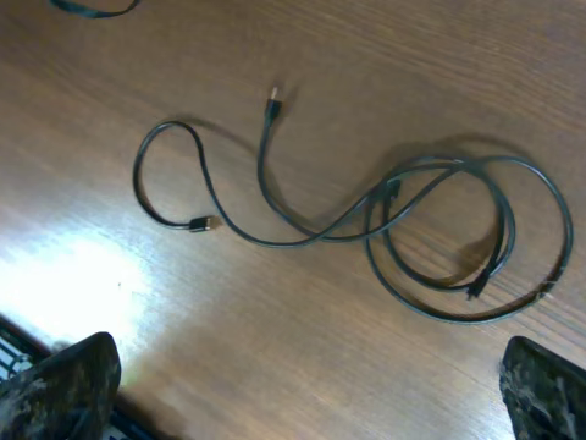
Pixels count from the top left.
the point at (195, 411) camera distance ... 462 mm
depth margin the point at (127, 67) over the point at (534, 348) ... 391 mm
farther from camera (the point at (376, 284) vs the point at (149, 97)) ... the point at (149, 97)
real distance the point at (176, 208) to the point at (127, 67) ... 178 mm
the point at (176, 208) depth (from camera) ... 459 mm
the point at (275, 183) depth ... 423 mm
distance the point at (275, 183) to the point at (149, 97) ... 186 mm
